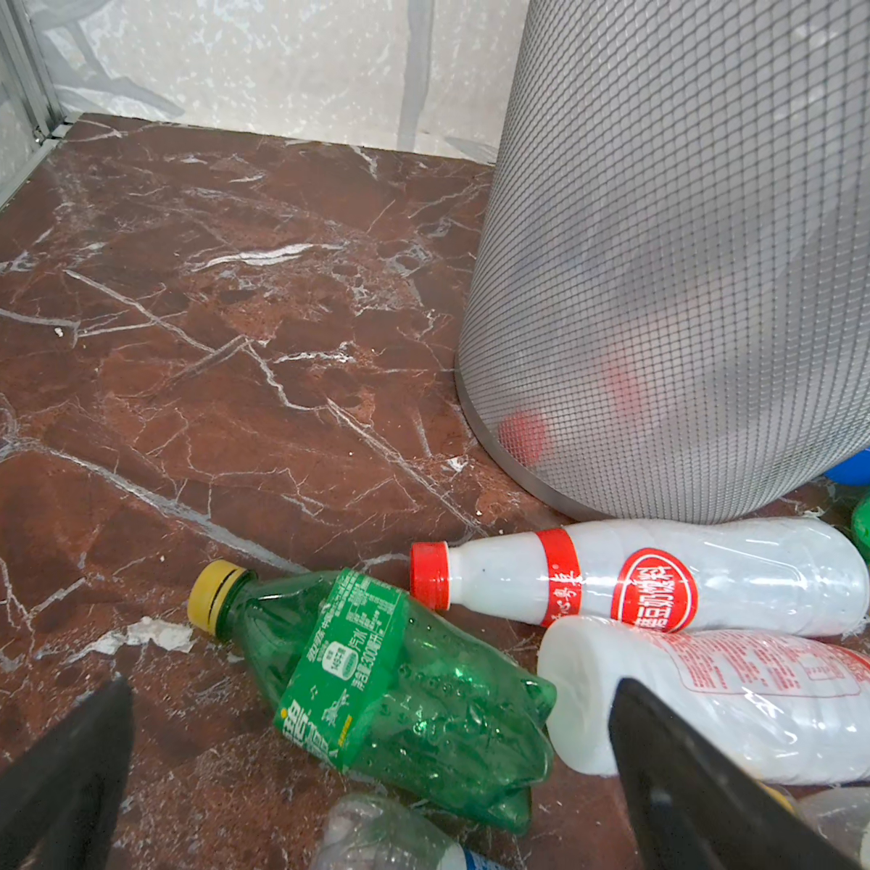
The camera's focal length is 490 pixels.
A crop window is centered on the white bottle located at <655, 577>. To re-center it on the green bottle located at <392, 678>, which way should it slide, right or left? left
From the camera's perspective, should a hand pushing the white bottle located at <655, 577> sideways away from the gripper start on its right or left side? left
